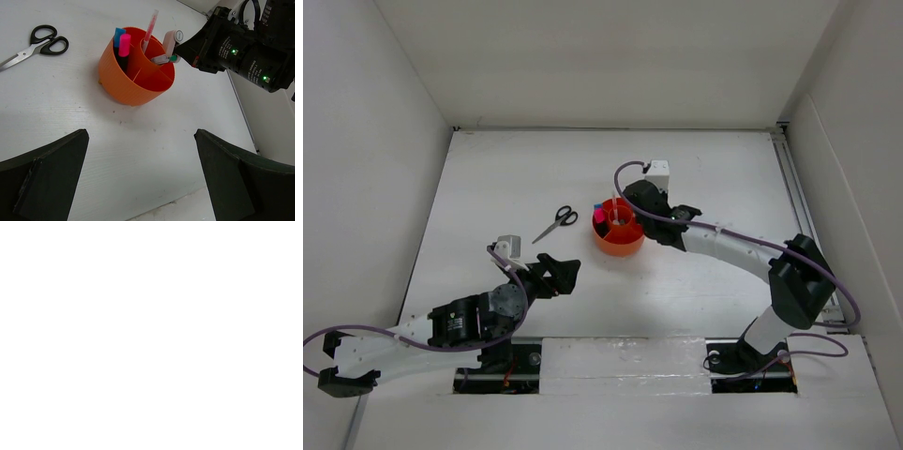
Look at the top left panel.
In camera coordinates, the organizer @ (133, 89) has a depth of 329 millimetres.
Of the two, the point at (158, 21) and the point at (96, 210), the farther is the point at (158, 21).
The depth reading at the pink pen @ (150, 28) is 321 millimetres.
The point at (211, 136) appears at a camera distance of 120 millimetres.
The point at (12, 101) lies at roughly 281 millimetres from the camera.
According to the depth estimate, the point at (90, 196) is 299 millimetres from the camera.
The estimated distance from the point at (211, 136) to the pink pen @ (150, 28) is 264 millimetres.
